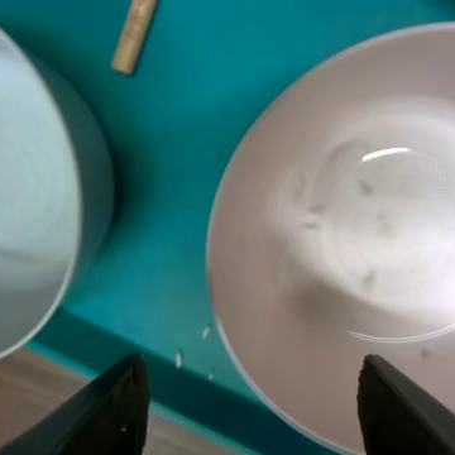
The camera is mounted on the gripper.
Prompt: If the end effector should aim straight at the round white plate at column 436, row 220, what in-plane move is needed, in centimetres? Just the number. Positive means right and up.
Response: [+6.2, +1.5]

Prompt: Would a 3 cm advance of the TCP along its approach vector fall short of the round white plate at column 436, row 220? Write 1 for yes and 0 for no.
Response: 1

